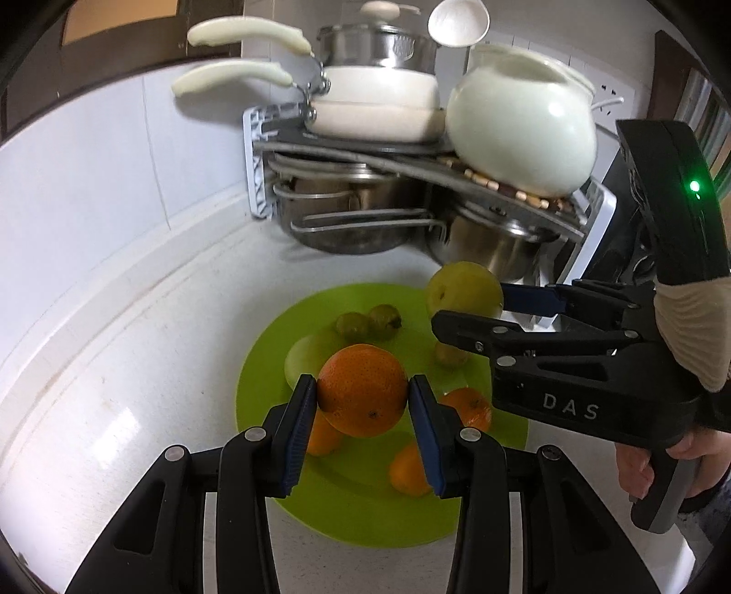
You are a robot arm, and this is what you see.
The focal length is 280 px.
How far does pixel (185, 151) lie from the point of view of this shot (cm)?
24.4 centimetres
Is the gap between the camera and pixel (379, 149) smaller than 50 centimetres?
yes
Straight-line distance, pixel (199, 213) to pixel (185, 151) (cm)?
8.6 centimetres
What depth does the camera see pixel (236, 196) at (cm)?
34.2 centimetres
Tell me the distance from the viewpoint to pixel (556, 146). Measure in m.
0.154 metres
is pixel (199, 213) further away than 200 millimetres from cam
yes
